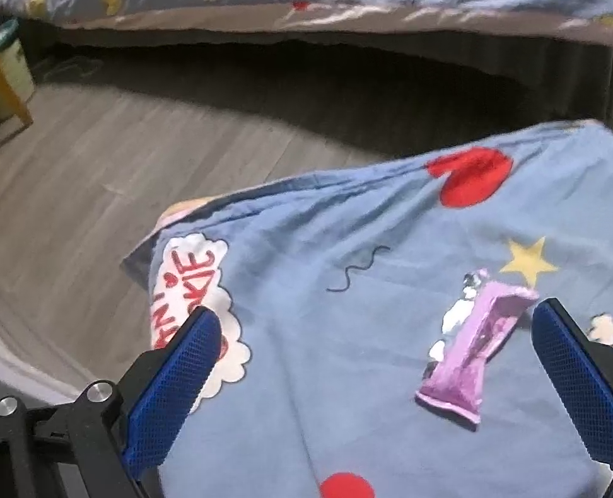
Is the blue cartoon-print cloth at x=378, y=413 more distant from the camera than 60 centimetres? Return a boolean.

False

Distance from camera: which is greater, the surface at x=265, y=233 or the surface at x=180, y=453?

The more distant is the surface at x=265, y=233.

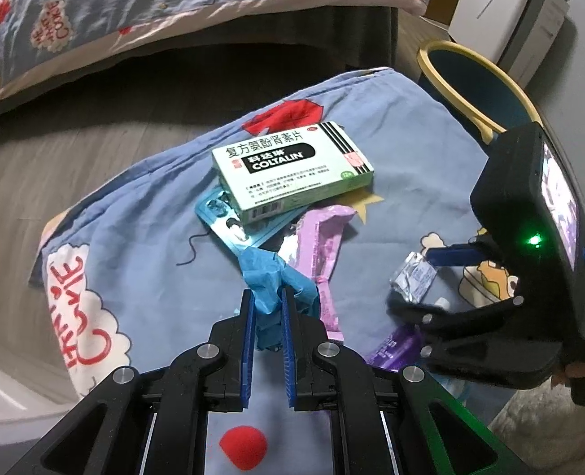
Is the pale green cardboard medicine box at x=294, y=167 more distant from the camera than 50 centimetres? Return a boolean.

False

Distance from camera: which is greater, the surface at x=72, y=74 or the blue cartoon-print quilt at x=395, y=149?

The more distant is the surface at x=72, y=74.

